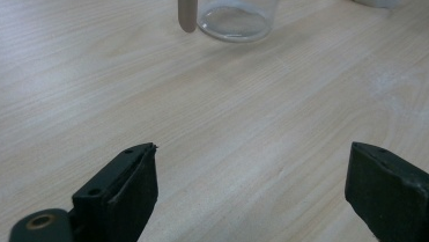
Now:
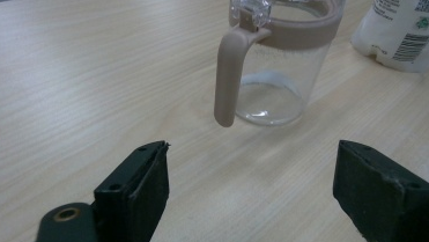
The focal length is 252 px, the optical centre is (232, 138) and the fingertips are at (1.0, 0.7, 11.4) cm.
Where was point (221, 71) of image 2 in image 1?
out of view
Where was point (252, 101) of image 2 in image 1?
[221, 22]
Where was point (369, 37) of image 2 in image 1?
out of view
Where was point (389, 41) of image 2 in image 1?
out of view
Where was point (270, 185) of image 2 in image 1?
[230, 86]
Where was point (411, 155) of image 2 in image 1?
[367, 70]
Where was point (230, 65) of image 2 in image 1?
out of view
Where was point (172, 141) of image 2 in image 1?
[139, 51]
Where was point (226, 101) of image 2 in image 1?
[187, 7]
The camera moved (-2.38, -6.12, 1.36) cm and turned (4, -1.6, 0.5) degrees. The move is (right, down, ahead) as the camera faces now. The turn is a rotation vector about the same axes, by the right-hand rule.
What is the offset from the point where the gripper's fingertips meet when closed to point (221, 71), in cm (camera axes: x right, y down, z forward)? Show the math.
Match in image 1: out of view, so can't triangulate
Depth: about 16.1 cm
Right of the camera = (x - centre x) * depth / focal length = (221 - 232) * 16.1 / 252 = -0.7 cm
Down from the camera = (y - centre y) * depth / focal length = (71 - 138) * 16.1 / 252 = -4.3 cm
From the fingertips = (right, down, depth) - fingertips = (-0.7, -4.3, 16.1) - (1.0, 0.7, 11.4) = (-1.7, -5.0, 4.7) cm
Would closing now pinch that exact spot? no
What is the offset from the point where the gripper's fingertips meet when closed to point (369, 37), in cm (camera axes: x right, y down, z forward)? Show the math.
Match in image 1: out of view, so can't triangulate
Depth: about 29.3 cm
Right of the camera: about 16.1 cm
Down from the camera: about -11.8 cm
From the fingertips = (right, down, depth) - fingertips = (16.1, -11.8, 29.3) - (1.0, 0.7, 11.4) = (15.1, -12.5, 17.9) cm
Would closing now pinch that exact spot? no
